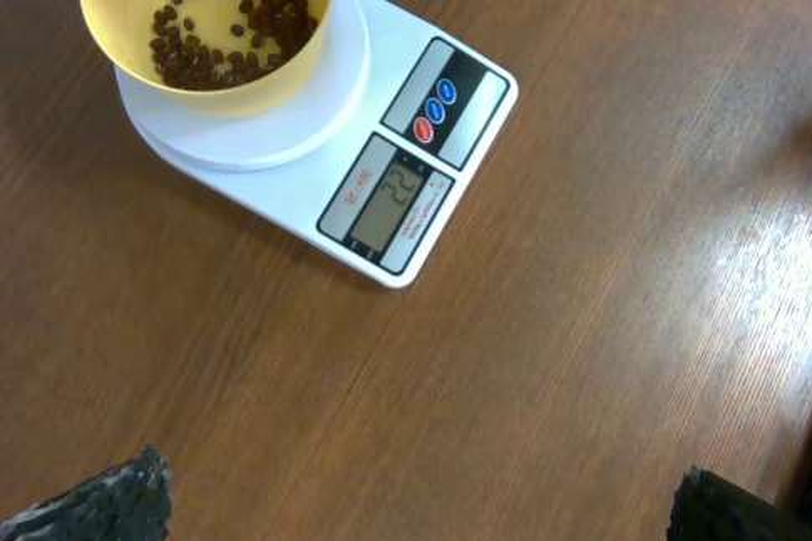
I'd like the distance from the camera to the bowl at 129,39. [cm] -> 27.3
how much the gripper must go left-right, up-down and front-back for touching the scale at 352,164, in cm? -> left by 4.4, up by 0.6, forward by 24.3
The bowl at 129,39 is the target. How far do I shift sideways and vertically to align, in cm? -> left by 15.2, up by 7.2
